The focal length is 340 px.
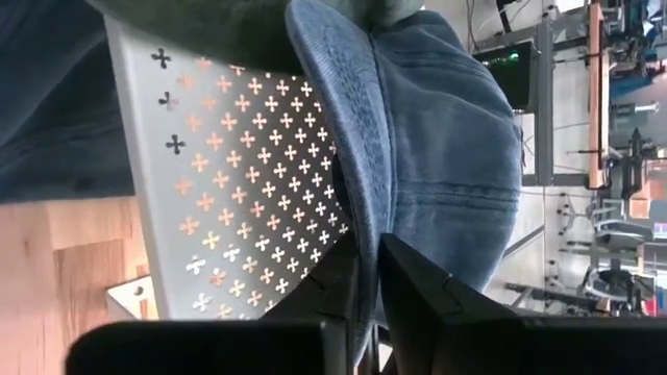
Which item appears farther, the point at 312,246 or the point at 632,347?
the point at 312,246

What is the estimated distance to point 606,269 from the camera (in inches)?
156.61

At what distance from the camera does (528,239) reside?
3.785 metres

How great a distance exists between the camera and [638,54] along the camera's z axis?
7.947 feet

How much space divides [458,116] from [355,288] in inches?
3.82

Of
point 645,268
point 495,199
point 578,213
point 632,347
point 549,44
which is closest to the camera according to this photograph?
point 632,347

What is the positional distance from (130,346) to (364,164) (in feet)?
0.241

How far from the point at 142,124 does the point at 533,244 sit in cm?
449.8

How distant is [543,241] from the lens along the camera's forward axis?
422.1 cm

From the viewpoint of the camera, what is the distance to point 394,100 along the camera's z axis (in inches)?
5.49

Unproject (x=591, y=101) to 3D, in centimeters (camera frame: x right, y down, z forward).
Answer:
(168.6, -57.8, 223.8)

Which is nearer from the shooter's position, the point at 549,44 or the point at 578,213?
the point at 549,44

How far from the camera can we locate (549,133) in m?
2.444

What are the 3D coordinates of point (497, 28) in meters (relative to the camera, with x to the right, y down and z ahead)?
(1.404, -1.416, 2.978)

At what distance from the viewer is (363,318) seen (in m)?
0.091

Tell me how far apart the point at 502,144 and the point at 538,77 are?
2.656 metres

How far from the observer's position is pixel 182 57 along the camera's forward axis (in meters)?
0.120
